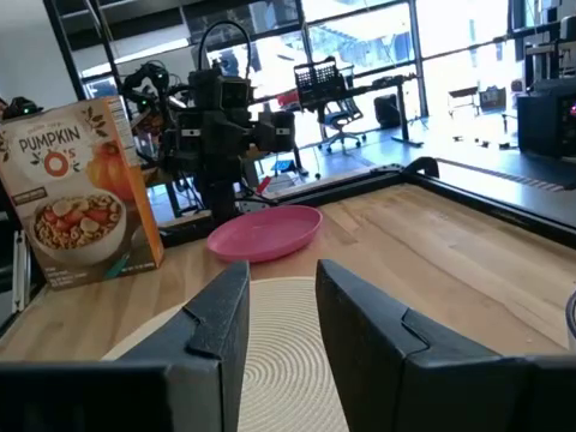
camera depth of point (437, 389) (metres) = 0.05
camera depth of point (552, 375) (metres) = 0.04
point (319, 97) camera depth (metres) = 4.10
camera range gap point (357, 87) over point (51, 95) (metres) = 1.06
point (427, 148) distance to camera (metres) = 4.36
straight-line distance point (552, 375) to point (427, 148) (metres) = 4.63
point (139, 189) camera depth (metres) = 0.61
